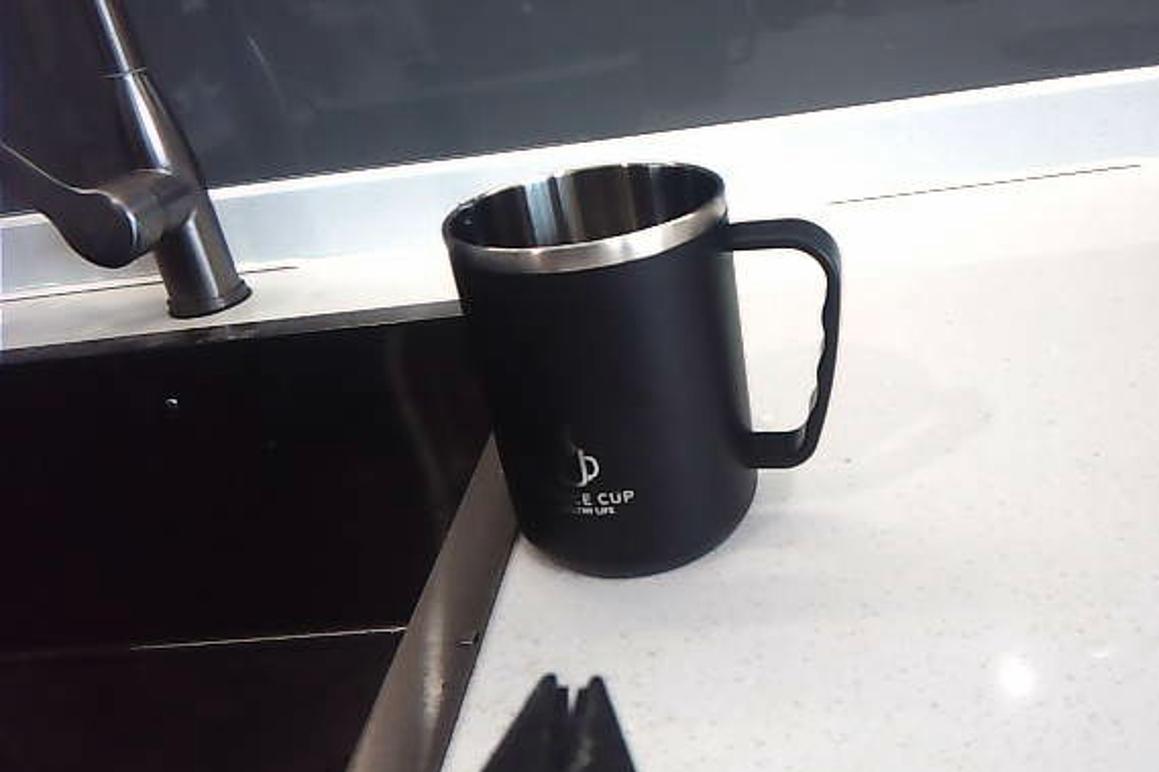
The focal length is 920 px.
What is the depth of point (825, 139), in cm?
58.7
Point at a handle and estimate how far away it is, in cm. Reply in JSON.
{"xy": [785, 449], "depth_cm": 29.2}
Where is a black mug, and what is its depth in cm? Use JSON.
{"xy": [595, 271], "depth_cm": 23.7}
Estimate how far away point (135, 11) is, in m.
0.575
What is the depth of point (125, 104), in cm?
52.5
